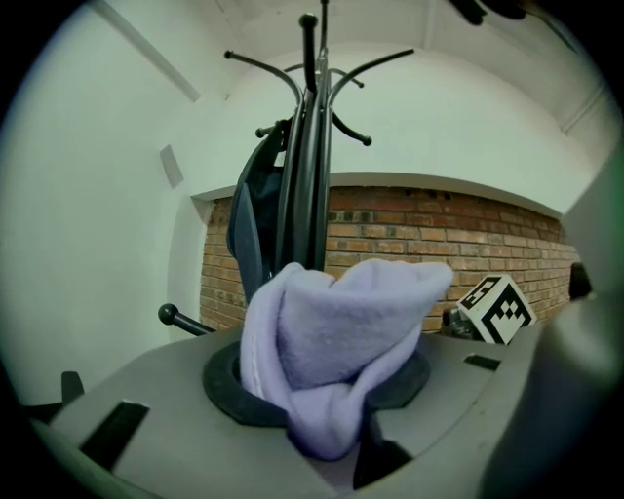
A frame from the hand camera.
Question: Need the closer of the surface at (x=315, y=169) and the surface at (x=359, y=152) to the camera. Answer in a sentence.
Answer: Looking at the surface at (x=315, y=169) and the surface at (x=359, y=152), what sits nearer the lens is the surface at (x=315, y=169).

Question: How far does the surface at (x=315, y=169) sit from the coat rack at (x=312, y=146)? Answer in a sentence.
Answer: The straight-line distance between the coat rack at (x=312, y=146) and the surface at (x=315, y=169) is 31 mm.

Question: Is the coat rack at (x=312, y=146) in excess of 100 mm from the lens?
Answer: Yes

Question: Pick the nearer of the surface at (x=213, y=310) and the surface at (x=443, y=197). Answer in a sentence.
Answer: Out of the surface at (x=213, y=310) and the surface at (x=443, y=197), closest to the camera is the surface at (x=443, y=197).

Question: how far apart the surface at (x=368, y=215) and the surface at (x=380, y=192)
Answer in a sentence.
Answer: The surface at (x=380, y=192) lies at a distance from the surface at (x=368, y=215) of about 118 mm.

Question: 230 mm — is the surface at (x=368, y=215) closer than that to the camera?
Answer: No

